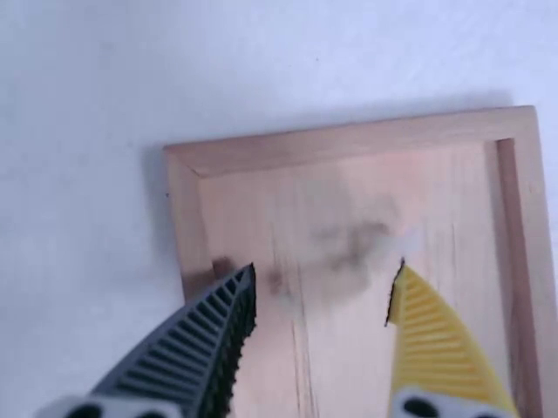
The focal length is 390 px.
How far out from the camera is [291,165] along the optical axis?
127 millimetres

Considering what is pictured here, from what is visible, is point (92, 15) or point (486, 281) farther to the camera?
point (486, 281)

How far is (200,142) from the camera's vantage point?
0.390ft

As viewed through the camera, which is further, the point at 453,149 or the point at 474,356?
the point at 453,149

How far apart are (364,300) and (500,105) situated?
8.2cm

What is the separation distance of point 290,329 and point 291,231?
1.29 inches

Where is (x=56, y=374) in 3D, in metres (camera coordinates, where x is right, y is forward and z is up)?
(-0.068, 0.121, -0.050)

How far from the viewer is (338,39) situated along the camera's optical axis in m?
0.128

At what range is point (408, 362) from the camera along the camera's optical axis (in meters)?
0.091

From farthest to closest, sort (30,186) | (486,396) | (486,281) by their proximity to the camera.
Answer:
(486,281) → (30,186) → (486,396)

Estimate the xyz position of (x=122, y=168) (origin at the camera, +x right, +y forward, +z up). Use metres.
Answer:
(-0.048, 0.121, 0.013)

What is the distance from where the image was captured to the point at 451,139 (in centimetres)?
12.9

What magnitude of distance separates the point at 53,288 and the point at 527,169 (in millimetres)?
156

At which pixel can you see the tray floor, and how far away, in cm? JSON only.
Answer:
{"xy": [349, 218], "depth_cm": 13.1}

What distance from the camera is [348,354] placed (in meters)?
0.133

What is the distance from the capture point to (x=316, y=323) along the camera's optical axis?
0.131 metres

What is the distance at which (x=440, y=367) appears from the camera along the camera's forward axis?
0.087 m
